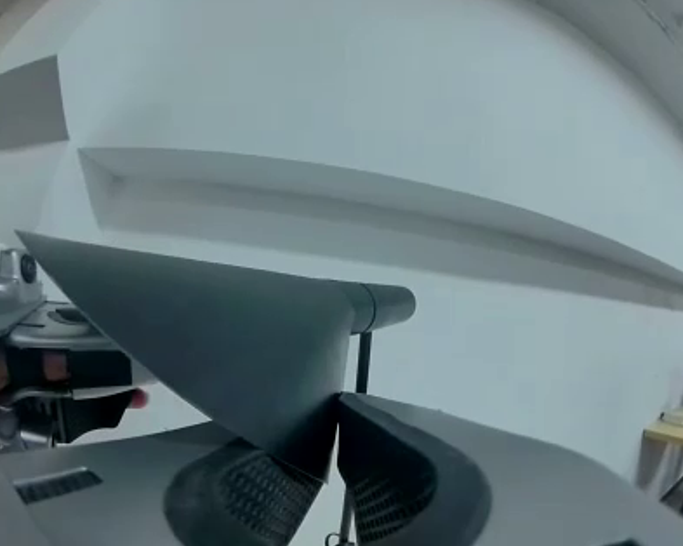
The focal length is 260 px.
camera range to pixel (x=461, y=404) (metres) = 0.60
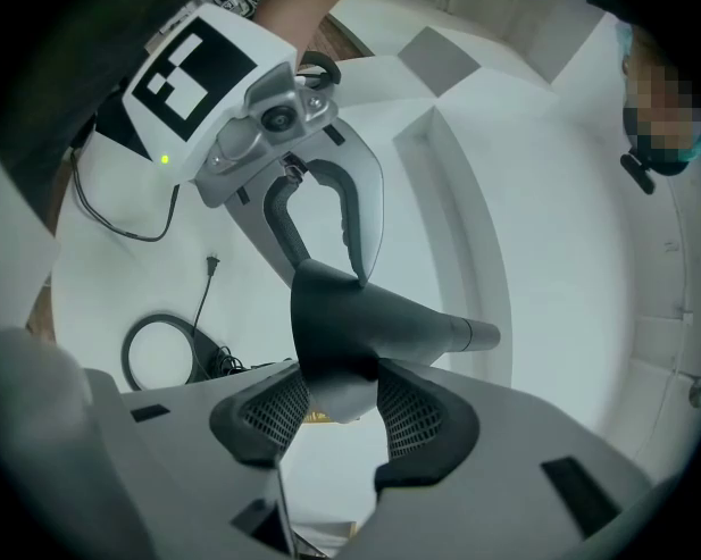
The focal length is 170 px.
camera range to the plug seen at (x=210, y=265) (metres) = 0.29
